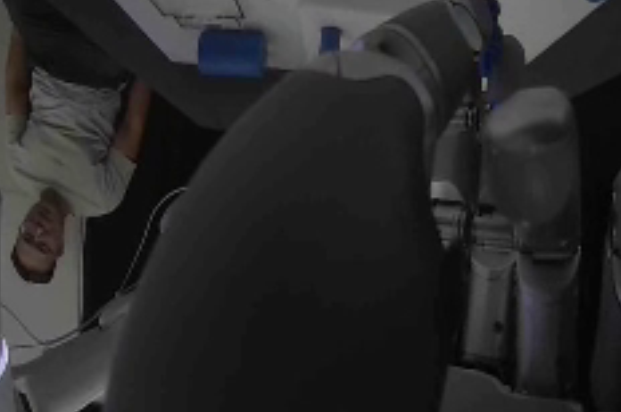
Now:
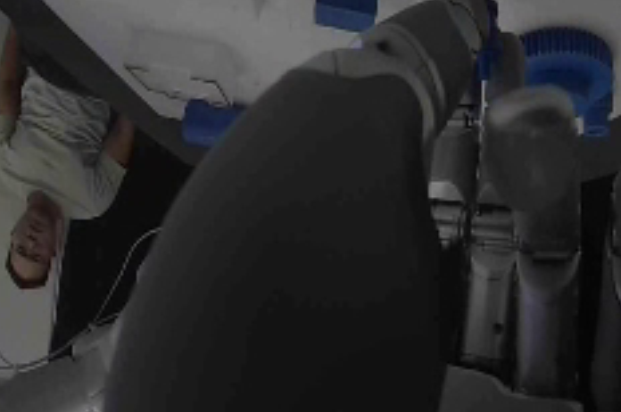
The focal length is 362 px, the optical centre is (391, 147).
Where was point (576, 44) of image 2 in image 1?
out of view
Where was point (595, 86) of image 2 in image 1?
out of view
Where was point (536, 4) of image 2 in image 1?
out of view
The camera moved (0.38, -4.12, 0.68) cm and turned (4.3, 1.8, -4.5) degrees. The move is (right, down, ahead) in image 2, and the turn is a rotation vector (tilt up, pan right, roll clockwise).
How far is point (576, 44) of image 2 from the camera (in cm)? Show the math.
Same point in image 1: out of view, so can't triangulate
Depth ~ 14.3 cm
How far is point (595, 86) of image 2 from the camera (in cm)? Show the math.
Same point in image 1: out of view, so can't triangulate
Depth ~ 16.0 cm
